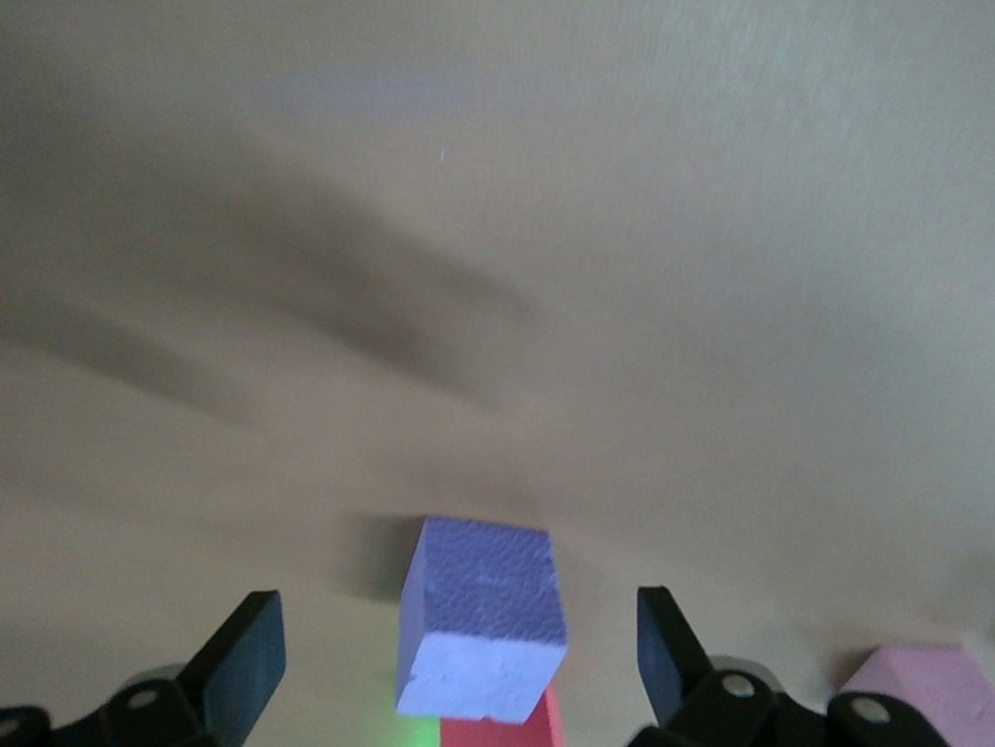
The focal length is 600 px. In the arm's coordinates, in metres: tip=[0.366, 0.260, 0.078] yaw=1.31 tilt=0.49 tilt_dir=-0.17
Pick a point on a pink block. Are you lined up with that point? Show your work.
Pink block: pixel (935, 677)
Where the gripper would land: (459, 406)
Error right in the image ≈ 0.271 m
Error up in the image ≈ -0.210 m
Image right, in the arm's axes = (cos(yaw), sin(yaw)) = (cos(1.31), sin(1.31)) = (0.258, 0.966)
Image up, in the arm's axes = (-sin(yaw), cos(yaw)) = (-0.966, 0.258)
Move = error right * image right + error up * image up = 0.271 * (0.258, 0.966) + (-0.210) * (-0.966, 0.258) = (0.273, 0.208) m
Goal = tip + move = (0.366, 0.260) + (0.273, 0.208) = (0.639, 0.468) m
Distance to move = sqrt(0.273^2 + 0.208^2) = 0.343 m
Lined up (within 0.02 m)? 0.343 >= 0.02, so no
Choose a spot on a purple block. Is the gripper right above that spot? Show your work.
Purple block: pixel (482, 649)
Where the gripper would land: (459, 406)
Error right in the image ≈ 0.005 m
Error up in the image ≈ -0.079 m
Image right, in the arm's axes = (cos(yaw), sin(yaw)) = (cos(1.31), sin(1.31)) = (0.258, 0.966)
Image up, in the arm's axes = (-sin(yaw), cos(yaw)) = (-0.966, 0.258)
Move = error right * image right + error up * image up = 0.005 * (0.258, 0.966) + (-0.079) * (-0.966, 0.258) = (0.078, -0.016) m
Goal = tip + move = (0.366, 0.260) + (0.078, -0.016) = (0.444, 0.244) m
Distance to move = sqrt(0.078^2 + (-0.016)^2) = 0.080 m
Lined up (within 0.02 m)? 0.080 >= 0.02, so no
